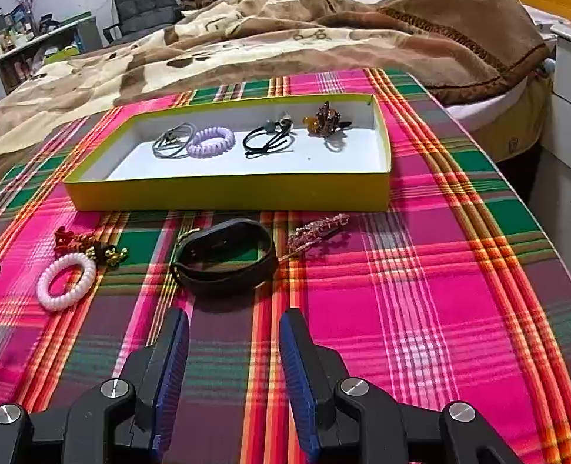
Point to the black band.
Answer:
[225,254]

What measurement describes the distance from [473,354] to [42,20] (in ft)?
9.806

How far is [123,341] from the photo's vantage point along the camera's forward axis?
192 millimetres

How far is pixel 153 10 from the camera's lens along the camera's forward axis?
6.943 ft

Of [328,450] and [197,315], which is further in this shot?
[197,315]

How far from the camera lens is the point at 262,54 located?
816mm

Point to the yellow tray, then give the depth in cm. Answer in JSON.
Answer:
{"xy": [228, 194], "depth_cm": 26.5}

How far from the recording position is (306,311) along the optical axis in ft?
0.655

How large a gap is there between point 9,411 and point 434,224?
0.252 meters

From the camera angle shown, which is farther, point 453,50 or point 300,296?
point 453,50

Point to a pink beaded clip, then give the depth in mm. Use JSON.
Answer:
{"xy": [316, 234], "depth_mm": 238}

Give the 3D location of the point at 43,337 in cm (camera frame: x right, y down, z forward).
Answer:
(-15.8, 7.2, 19.4)

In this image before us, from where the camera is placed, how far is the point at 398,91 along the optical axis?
0.431 metres

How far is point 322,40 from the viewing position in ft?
3.057

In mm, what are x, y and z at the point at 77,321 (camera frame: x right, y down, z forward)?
(-134, 60, 204)

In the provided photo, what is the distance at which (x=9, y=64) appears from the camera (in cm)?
184.7

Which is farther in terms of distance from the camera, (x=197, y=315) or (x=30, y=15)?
(x=30, y=15)

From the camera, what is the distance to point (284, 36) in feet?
3.274

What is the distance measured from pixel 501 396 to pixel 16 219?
44.3 centimetres

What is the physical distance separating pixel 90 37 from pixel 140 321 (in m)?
2.674
